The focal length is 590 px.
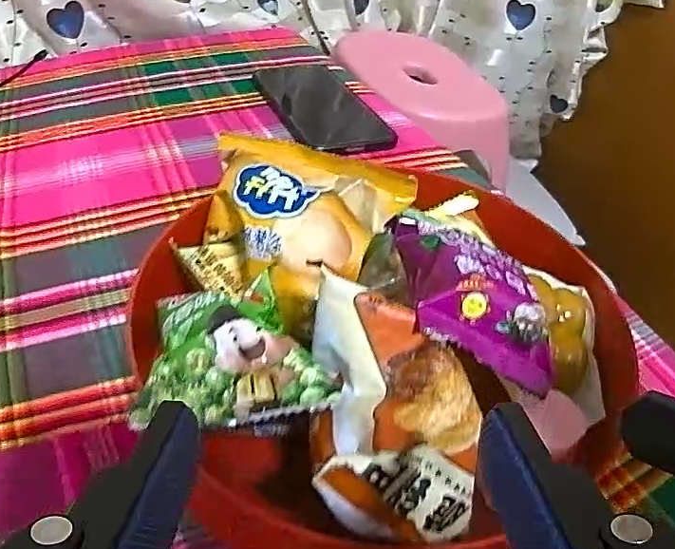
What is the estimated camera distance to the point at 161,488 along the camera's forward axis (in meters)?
0.096

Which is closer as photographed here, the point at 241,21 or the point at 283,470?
the point at 283,470

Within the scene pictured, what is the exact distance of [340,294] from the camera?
0.184 meters

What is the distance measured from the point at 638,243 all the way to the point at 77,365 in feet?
3.298

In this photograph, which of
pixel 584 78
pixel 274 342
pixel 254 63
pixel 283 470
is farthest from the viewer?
pixel 584 78

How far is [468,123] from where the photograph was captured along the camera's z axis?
64.9 centimetres

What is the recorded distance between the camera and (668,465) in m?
0.121

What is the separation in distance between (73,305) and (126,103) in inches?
10.17

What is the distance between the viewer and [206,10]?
64.3 cm

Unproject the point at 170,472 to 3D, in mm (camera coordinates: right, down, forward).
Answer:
(-31, 37, 101)

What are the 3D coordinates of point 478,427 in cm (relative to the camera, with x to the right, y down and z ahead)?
(4.2, 4.6, 16.8)

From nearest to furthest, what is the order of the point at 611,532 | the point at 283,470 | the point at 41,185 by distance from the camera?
the point at 611,532
the point at 283,470
the point at 41,185

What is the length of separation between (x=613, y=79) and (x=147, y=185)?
2.896ft

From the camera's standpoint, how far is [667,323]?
3.185ft

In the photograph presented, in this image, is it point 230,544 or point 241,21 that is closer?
point 230,544

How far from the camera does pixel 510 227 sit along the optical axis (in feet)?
1.003

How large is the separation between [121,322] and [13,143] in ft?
0.777

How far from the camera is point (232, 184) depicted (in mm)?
246

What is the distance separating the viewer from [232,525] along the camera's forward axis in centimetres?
17.8

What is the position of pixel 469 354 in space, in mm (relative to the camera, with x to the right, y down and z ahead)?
(44, 27, 191)

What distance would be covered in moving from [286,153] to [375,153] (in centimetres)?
18.7

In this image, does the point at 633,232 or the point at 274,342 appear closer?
the point at 274,342

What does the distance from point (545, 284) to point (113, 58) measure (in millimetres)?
509
